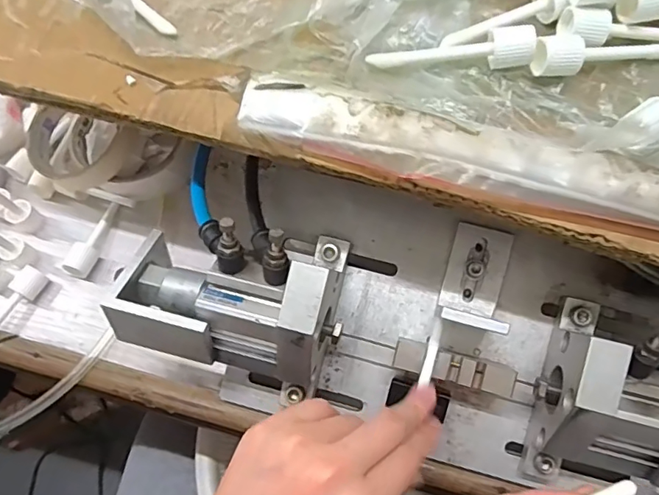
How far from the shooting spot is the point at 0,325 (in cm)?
38.0

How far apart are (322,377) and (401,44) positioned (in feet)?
0.664

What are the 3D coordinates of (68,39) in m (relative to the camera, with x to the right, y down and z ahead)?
(-0.146, -0.116, 0.308)

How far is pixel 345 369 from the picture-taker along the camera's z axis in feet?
1.074

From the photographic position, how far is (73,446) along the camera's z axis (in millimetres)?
1030

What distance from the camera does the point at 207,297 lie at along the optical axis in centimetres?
28.1

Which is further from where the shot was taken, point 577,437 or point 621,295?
point 621,295

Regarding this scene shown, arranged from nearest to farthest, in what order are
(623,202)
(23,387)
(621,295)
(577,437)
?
1. (623,202)
2. (577,437)
3. (621,295)
4. (23,387)

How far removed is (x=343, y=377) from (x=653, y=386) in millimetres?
175

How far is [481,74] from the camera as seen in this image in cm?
26.3

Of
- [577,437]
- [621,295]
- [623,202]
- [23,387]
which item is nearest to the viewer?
[623,202]

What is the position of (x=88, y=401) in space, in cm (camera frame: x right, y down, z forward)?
(-46.9, 30.4, 101.5)

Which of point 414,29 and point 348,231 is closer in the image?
point 414,29

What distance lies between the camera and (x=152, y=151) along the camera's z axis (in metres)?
0.437

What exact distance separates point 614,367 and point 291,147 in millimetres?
192

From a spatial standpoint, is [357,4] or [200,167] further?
[200,167]

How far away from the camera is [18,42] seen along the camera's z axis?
0.305m

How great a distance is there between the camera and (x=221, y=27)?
296 millimetres

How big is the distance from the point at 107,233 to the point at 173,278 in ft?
0.435

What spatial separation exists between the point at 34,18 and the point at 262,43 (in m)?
0.135

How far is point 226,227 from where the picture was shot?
10.60 inches

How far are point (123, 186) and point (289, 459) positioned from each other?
0.280 m

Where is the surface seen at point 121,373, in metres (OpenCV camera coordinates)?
(-0.144, 0.088, 0.360)
